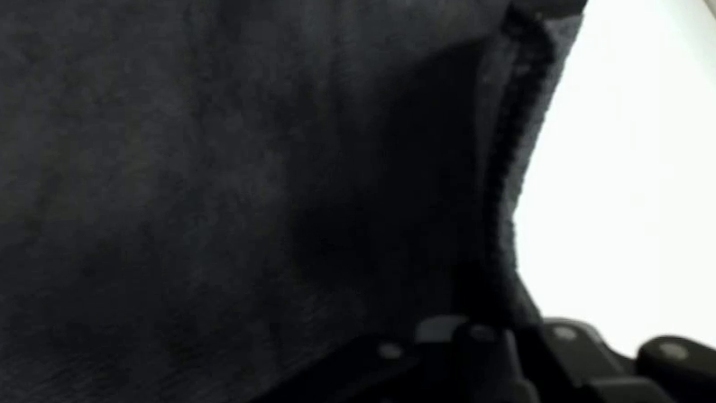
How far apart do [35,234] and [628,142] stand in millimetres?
173

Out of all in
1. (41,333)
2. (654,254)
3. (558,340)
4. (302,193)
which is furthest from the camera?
(654,254)

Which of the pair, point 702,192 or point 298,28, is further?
point 702,192

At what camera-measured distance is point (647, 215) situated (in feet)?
0.697

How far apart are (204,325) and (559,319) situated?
82mm

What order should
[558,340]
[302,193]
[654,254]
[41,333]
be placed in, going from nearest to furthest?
[558,340] → [41,333] → [302,193] → [654,254]

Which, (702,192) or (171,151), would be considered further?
(702,192)

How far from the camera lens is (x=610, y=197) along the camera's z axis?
0.688 ft

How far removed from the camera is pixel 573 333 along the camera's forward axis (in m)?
0.127

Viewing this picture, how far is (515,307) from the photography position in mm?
140

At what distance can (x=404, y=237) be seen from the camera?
176 mm

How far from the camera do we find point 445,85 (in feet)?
0.612

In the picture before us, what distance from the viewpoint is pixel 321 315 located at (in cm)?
16.7

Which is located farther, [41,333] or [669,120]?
[669,120]

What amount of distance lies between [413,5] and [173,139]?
7.6 centimetres

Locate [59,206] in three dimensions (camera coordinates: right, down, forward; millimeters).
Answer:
(-68, 1, 152)

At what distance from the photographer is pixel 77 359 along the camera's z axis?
0.149 metres

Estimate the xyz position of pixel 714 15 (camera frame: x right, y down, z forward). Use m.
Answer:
(0.119, -0.062, 0.223)

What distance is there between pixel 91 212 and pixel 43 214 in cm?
1.0

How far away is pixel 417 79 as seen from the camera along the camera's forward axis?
0.184 m

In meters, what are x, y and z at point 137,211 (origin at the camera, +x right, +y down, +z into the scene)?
(-0.052, 0.002, 0.157)

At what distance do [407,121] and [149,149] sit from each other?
6.8 centimetres

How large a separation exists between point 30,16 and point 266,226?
72mm
